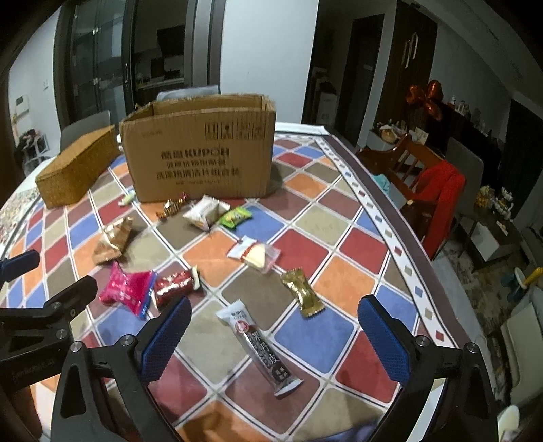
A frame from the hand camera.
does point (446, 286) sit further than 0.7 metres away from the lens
Yep.
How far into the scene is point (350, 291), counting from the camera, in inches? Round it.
9 inches.
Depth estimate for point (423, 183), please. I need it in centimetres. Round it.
56 centimetres.
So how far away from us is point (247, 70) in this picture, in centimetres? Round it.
106 centimetres.
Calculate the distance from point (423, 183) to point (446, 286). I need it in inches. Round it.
41 inches.
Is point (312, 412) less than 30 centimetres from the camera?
Yep.
